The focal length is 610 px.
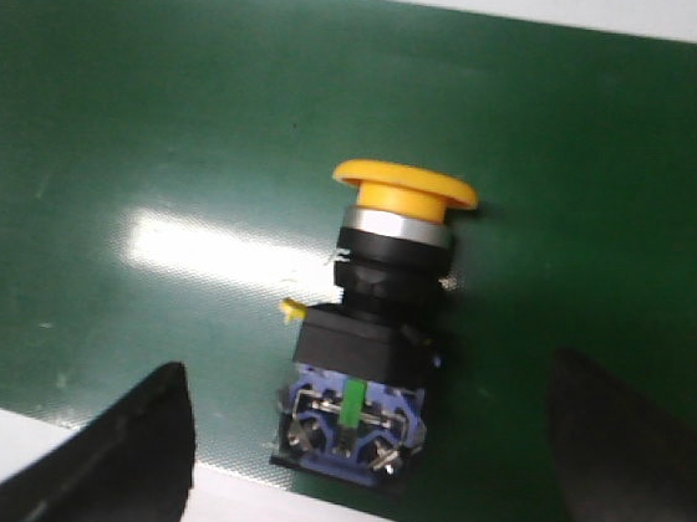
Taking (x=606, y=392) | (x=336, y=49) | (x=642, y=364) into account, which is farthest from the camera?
(x=336, y=49)

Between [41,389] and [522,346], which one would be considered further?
[41,389]

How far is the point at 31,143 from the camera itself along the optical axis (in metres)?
0.198

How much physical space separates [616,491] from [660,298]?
9.0cm

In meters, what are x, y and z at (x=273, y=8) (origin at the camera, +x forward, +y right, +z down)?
(0.188, -0.023, -0.078)

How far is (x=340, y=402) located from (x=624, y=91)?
0.379 feet

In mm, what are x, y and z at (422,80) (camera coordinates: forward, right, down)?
(179, 22, -54)

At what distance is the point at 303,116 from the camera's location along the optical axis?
0.184 metres

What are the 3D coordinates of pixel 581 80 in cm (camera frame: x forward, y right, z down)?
(17.2, 6.6, -5.1)

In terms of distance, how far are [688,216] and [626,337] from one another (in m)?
0.037

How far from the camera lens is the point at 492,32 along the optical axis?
177 mm

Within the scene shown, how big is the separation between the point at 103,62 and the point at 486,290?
5.47 inches

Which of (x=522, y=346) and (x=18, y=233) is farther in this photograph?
(x=18, y=233)

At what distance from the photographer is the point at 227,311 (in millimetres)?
183

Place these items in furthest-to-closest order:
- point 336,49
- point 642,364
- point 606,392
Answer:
1. point 336,49
2. point 642,364
3. point 606,392

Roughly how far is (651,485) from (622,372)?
3.61 inches

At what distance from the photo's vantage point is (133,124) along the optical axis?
0.633 feet

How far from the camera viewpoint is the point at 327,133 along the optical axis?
0.182 m

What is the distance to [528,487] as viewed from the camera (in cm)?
16.5

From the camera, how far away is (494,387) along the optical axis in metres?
0.169

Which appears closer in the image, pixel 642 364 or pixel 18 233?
pixel 642 364

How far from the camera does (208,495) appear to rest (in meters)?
0.181
